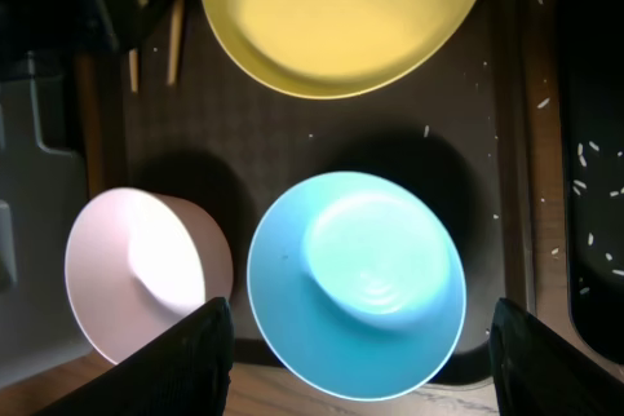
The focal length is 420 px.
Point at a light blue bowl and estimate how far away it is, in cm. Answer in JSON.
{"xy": [358, 288], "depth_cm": 26.3}
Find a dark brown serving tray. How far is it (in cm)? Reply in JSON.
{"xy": [215, 142], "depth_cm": 29.5}
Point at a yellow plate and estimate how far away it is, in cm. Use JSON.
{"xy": [330, 20], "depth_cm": 26.0}
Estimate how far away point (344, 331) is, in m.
0.259
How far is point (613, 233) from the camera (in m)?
0.216
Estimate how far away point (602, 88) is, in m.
0.214
